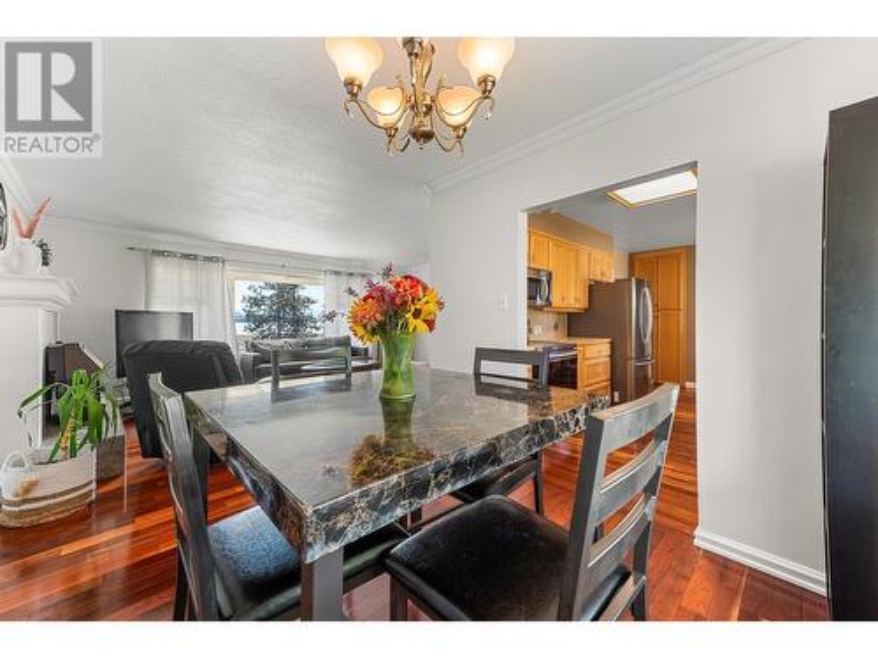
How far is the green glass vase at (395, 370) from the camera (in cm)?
121.5
